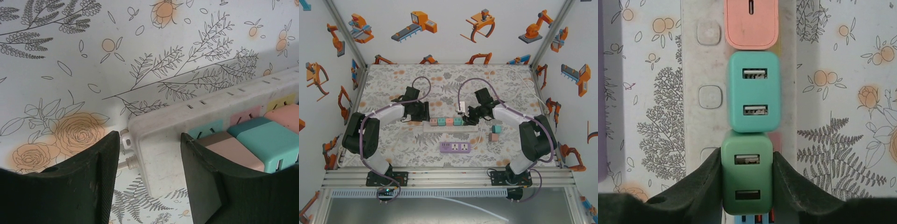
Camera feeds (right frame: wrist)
<question>From this vantage point, how far off is the teal plug at column 753, row 90, in inches? Format: JSON</question>
<answer>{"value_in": 4.8}</answer>
<question>From this vantage point, how far off is the green plug at column 746, row 157, in inches? Format: JSON</question>
<answer>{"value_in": 4.8}</answer>
<question>From this vantage point, how far off is the spot at pixel column 808, row 25, in inches? Format: JSON</question>
<answer>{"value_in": 7.9}</answer>
<question>From this vantage point, how far off is the spot at pixel column 700, row 88, in inches? Format: JSON</question>
<answer>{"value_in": 6.5}</answer>
<question>From this vantage point, how far off is the spot at pixel column 806, row 63, in inches? Format: JSON</question>
<answer>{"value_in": 7.9}</answer>
<question>From this vantage point, how far off is the spot at pixel column 619, row 164, in inches? Format: JSON</question>
<answer>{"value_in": 7.6}</answer>
<question>Judge whether the spot at pixel column 784, row 155 lies more than 3.1in away from the camera. Format: JSON</question>
<answer>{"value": true}</answer>
